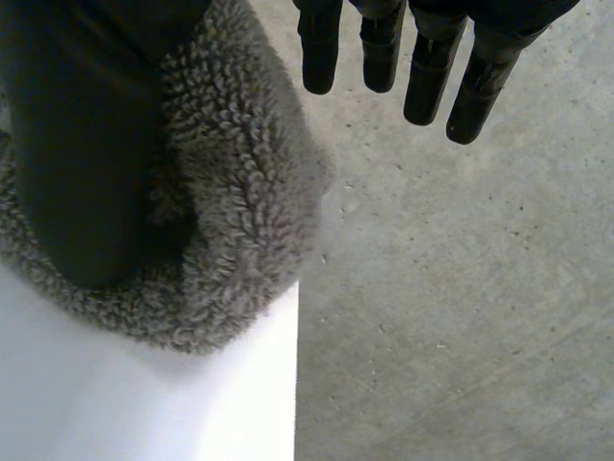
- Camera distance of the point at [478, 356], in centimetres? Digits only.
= 65.8
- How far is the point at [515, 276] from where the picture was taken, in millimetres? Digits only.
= 586
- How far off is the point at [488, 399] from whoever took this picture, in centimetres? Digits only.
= 70.4
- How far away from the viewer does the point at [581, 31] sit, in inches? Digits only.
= 17.3
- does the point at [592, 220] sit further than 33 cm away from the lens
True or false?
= true
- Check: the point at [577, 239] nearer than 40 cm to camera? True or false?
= false
